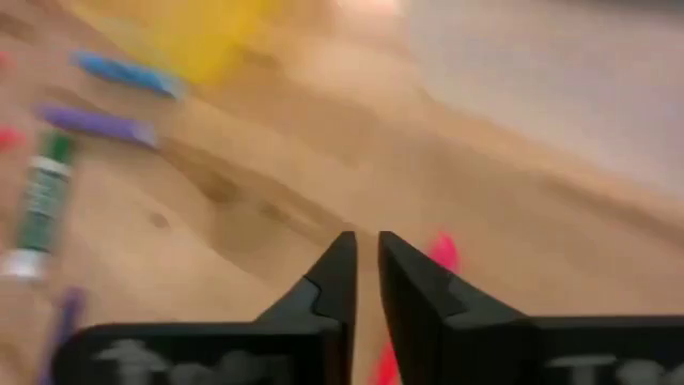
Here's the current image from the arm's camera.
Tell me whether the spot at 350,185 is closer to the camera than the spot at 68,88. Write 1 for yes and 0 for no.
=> 1
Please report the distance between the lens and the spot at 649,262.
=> 15.7 cm.
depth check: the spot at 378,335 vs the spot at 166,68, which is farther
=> The spot at 166,68.
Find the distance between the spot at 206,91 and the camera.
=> 27.5 cm.
